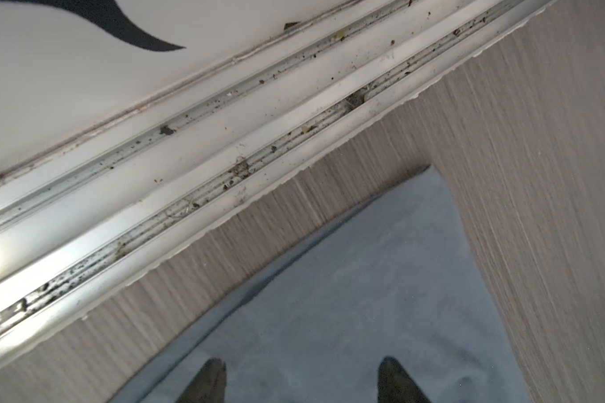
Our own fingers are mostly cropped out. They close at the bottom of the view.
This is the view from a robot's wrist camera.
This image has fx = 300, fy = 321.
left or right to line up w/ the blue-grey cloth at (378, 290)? Right, as far as I can tell.
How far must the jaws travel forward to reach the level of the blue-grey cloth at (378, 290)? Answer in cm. Roughly 6.5 cm ahead of the tips.
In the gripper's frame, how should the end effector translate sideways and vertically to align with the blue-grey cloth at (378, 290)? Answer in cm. Move the gripper 4.6 cm to the right and 2.2 cm down.
